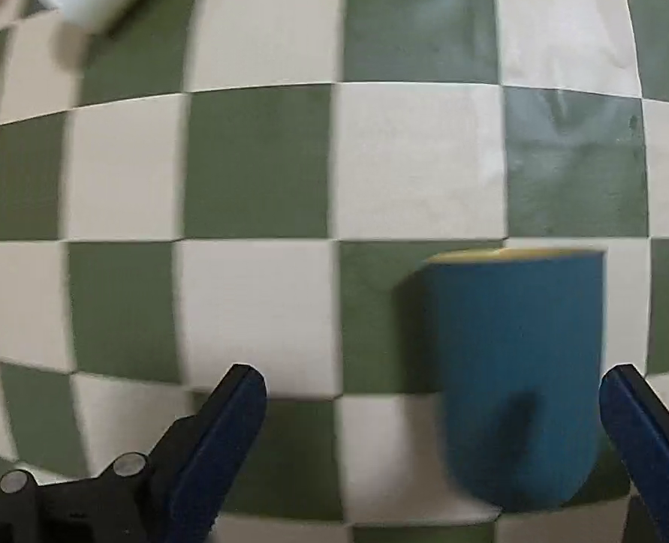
<question>How much distance separates the camera from point x=232, y=13? Measure in meters. Reply in plain English.</question>
<answer>Close to 0.213 meters.</answer>
<question>does point x=188, y=497 sit further than 0.2 meters away from the lens</question>
<answer>no</answer>
<question>Depth reading at point x=415, y=259? Measure in meters. Reply in plain English.</question>
<answer>That's 0.208 meters.</answer>
<question>is the camera less than 0.48 meters away from point x=135, y=240</question>
<answer>yes</answer>
<question>What's farther from the viewpoint: point x=487, y=451 or point x=517, y=537? Reply in plain English.</question>
<answer>I'd go with point x=517, y=537.</answer>
<question>Point x=232, y=13 and point x=487, y=451: distance? Measure in meters. Reply in plain English.</question>
<answer>Estimated: 0.236 meters.</answer>
